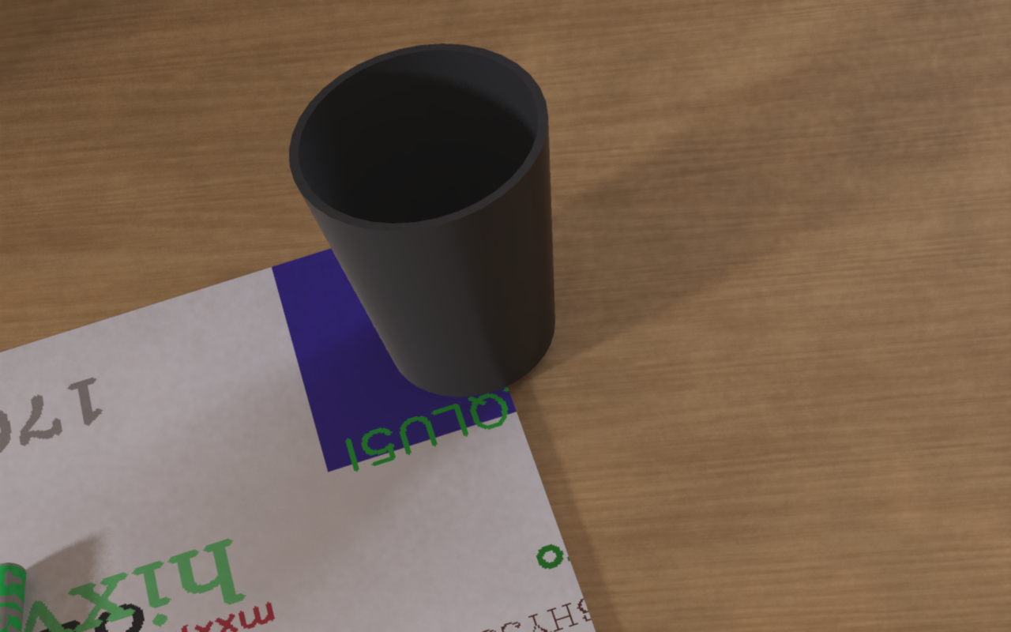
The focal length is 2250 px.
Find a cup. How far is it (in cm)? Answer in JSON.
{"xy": [430, 163], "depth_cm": 73.5}
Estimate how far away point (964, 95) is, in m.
0.79
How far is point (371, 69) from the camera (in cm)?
70.7
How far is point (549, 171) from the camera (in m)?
0.69
